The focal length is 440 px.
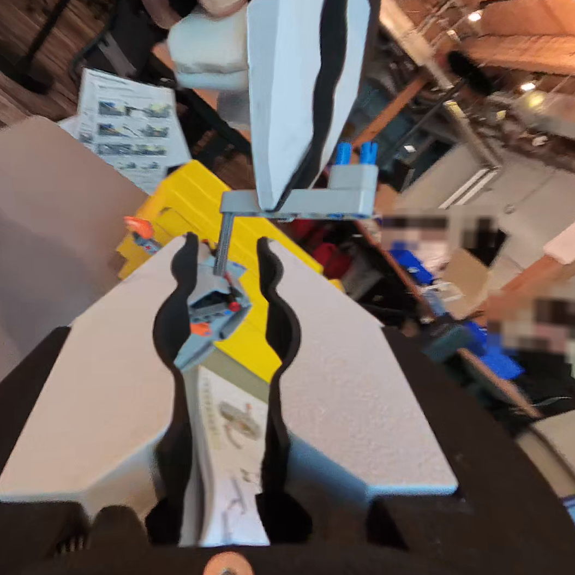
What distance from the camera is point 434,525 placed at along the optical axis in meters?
0.063

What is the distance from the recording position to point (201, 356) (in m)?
0.363

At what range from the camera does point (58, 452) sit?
0.215 ft

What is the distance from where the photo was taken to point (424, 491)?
67 mm

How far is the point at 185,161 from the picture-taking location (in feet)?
5.391

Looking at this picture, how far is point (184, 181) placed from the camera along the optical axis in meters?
0.579

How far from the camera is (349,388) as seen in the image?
0.082 meters

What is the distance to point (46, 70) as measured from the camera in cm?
254.5

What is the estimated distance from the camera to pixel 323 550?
55 millimetres
